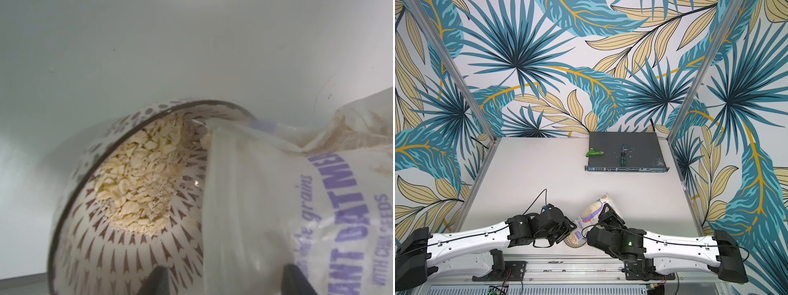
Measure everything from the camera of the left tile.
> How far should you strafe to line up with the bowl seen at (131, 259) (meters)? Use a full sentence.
To be in line with the bowl seen at (131, 259), the fingertips should slide 0.053 m to the left.
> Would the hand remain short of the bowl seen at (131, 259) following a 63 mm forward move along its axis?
No
